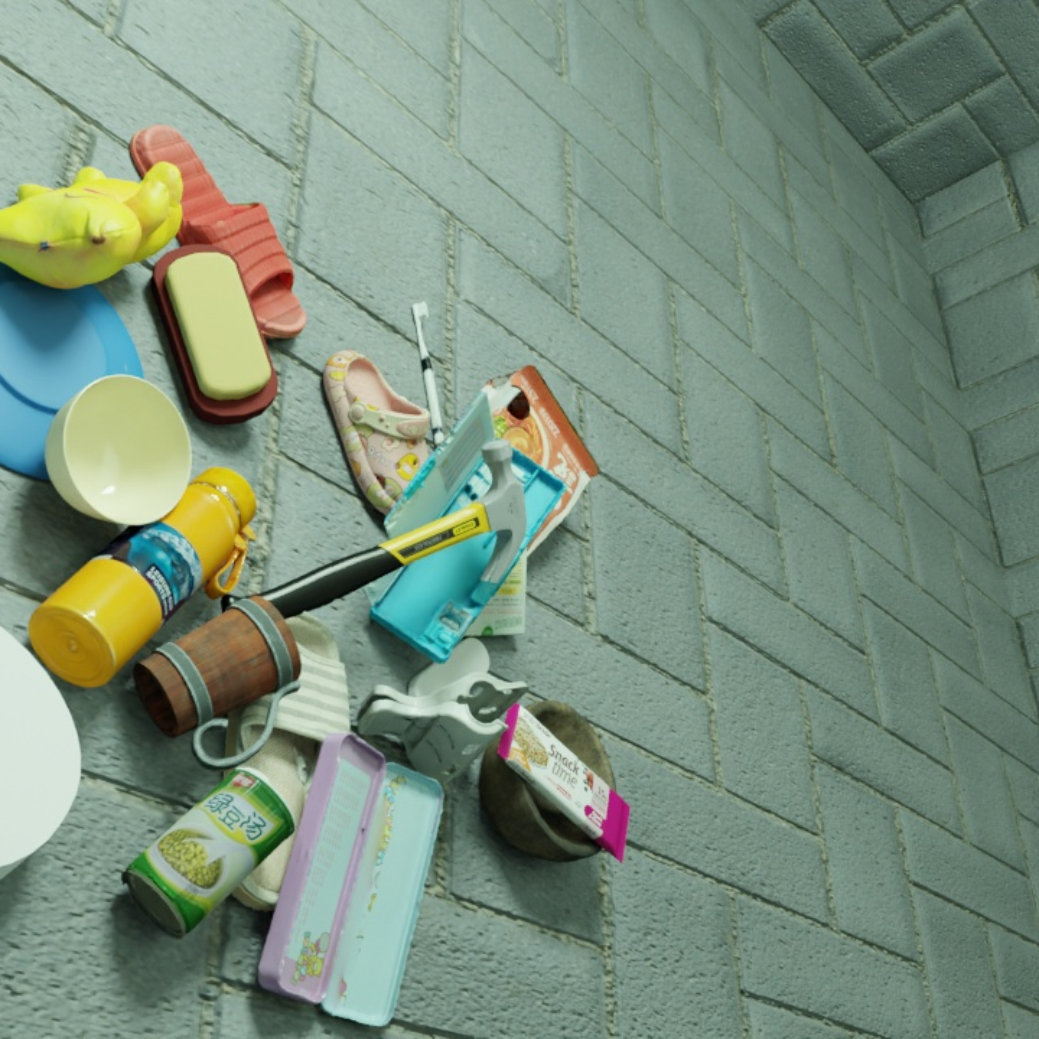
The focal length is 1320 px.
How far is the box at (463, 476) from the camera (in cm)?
130.2
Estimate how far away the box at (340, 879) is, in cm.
110.2
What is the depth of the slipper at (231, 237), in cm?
130.9
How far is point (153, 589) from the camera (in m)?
1.033
